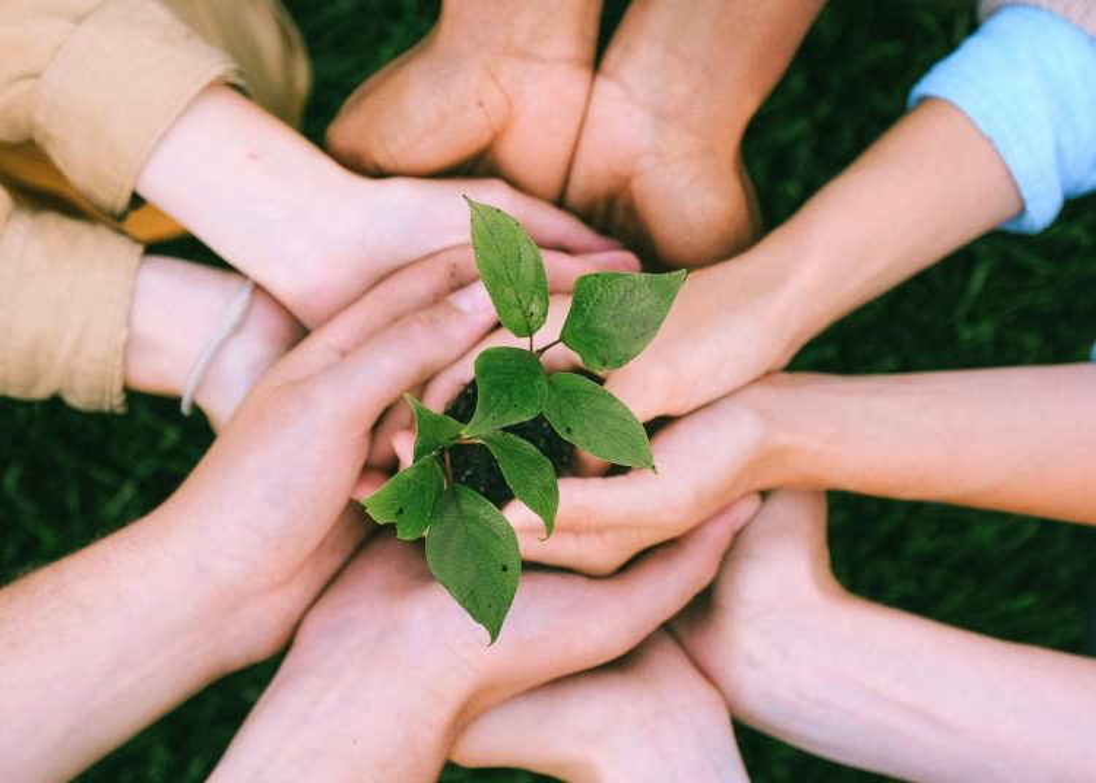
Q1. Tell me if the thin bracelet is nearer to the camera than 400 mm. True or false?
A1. false

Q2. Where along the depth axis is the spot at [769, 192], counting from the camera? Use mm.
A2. 761 mm

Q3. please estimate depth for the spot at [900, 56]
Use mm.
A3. 771 mm

